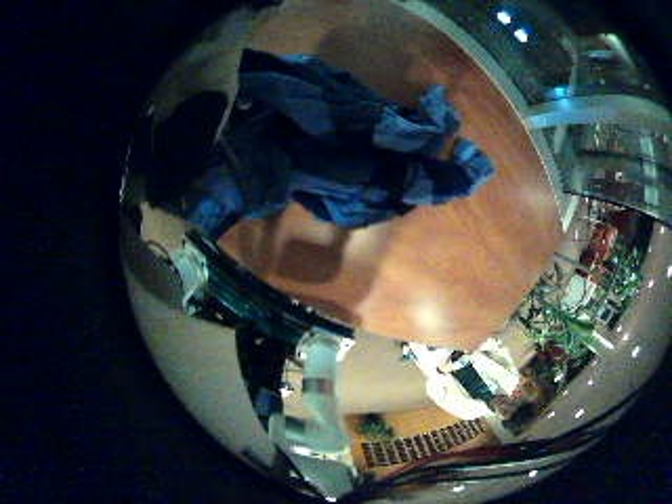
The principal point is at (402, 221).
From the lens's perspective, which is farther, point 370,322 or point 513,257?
point 513,257

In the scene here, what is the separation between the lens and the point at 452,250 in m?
0.312

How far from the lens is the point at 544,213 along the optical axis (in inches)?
14.95

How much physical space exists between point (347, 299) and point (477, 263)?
295 millimetres

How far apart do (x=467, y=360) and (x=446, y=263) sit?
84.8cm

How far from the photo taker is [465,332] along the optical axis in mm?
418

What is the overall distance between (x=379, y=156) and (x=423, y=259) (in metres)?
0.200

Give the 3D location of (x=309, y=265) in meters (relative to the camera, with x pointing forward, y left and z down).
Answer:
(0.244, 0.163, 0.076)

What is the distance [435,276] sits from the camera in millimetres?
318

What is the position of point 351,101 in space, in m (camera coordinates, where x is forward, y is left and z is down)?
(0.177, 0.071, -0.164)

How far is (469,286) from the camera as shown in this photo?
1.169 ft

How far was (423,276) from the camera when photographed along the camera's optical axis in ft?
1.014

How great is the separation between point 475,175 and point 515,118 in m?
0.212

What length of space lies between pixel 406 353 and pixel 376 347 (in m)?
0.305

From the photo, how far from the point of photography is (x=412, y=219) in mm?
271

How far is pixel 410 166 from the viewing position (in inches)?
8.41

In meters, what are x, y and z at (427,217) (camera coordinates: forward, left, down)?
(0.278, -0.043, -0.008)

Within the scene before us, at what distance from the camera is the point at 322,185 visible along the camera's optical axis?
0.607 ft

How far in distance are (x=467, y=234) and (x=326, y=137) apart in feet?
0.985

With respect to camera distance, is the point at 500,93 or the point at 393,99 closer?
the point at 393,99

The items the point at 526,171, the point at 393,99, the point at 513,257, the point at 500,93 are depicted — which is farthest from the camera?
the point at 513,257

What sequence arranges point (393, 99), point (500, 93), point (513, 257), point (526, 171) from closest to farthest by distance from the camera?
point (393, 99) → point (500, 93) → point (526, 171) → point (513, 257)
